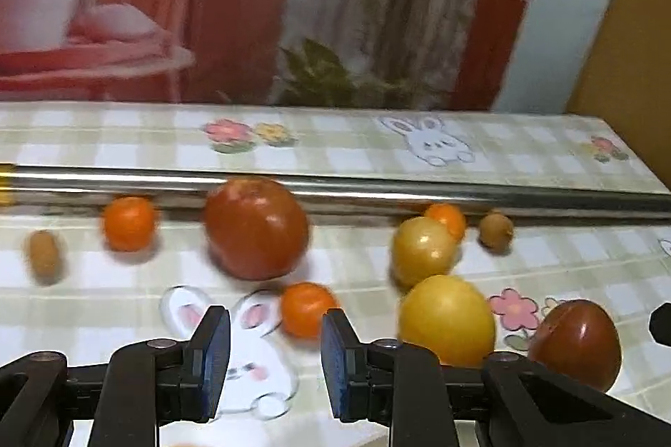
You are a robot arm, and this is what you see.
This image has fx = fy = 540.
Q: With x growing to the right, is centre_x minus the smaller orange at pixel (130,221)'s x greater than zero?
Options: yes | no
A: yes
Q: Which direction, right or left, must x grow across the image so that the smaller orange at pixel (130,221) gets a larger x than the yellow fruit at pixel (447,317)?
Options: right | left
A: left
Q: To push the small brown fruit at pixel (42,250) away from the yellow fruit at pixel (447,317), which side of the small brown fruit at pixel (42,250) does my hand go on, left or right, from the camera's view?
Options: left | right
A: right
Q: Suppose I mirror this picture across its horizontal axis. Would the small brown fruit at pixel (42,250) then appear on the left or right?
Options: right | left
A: left
